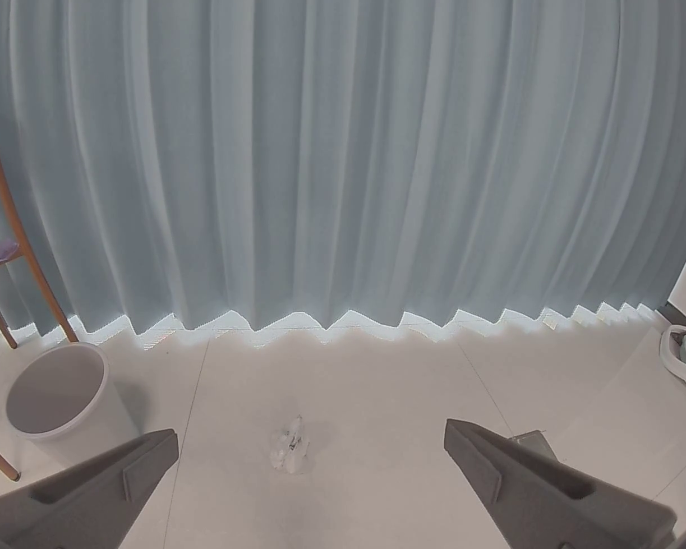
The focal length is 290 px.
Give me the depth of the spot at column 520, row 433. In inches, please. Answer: 24.2in.
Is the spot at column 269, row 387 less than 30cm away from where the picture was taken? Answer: no
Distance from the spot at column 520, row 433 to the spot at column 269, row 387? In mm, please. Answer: It's about 659mm.
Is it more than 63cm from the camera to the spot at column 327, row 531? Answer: no
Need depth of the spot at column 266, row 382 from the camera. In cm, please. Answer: 71.3cm.
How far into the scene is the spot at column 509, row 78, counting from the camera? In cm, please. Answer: About 58.3cm.
